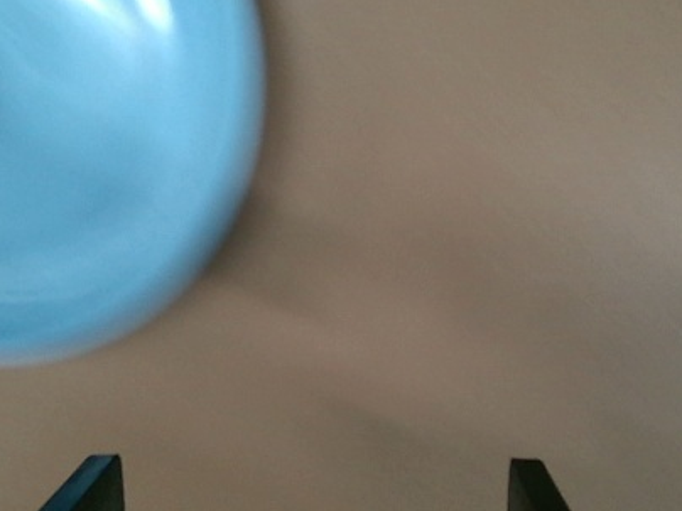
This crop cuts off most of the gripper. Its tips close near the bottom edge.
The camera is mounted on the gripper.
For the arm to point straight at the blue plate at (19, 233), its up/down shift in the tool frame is 6.1 centimeters up.
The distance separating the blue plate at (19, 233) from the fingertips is 14.9 centimeters.
